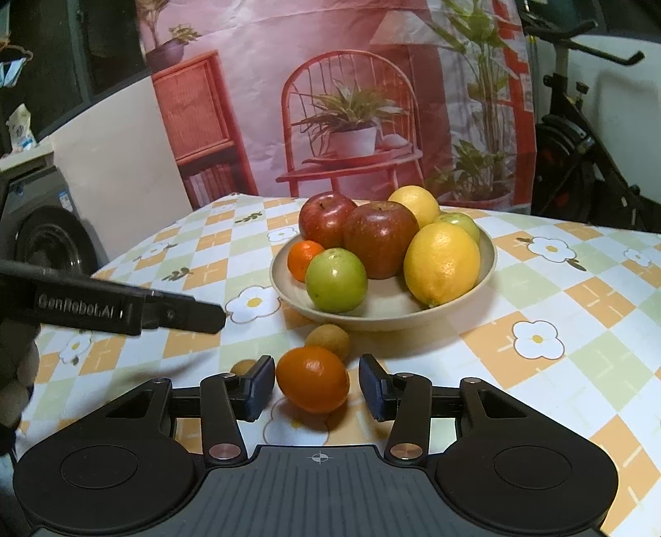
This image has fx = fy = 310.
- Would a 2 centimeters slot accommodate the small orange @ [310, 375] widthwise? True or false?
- false
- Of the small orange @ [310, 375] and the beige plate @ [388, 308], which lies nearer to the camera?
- the small orange
